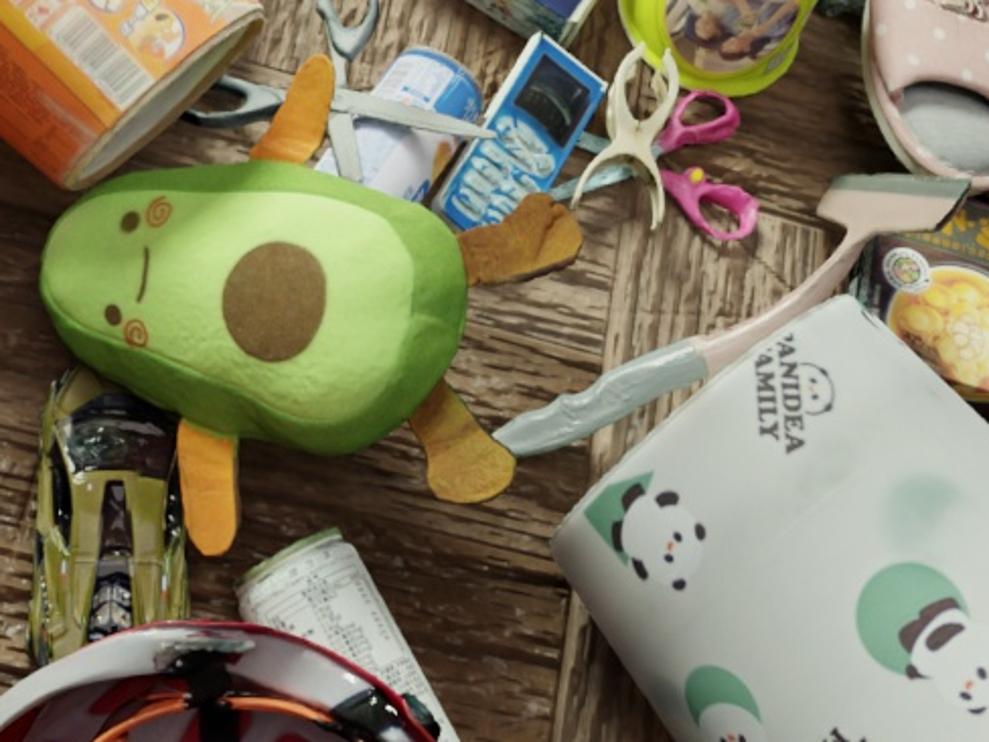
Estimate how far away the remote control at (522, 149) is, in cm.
97.4
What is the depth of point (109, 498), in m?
0.80
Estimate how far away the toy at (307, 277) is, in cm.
82.4
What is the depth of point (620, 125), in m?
0.97
